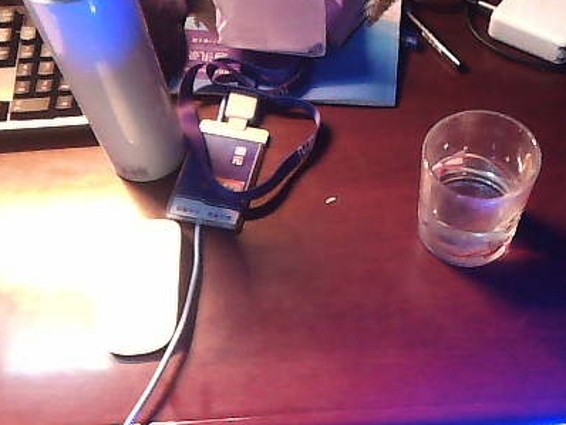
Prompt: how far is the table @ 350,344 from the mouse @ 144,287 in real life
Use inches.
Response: 6.3

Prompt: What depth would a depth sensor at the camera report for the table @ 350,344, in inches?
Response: 18.0

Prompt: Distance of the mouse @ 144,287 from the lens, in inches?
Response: 19.4

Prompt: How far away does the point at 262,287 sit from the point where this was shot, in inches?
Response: 19.3

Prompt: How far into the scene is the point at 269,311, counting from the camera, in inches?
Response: 18.8

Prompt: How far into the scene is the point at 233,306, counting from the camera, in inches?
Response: 19.0

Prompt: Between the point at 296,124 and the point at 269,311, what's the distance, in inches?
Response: 7.1

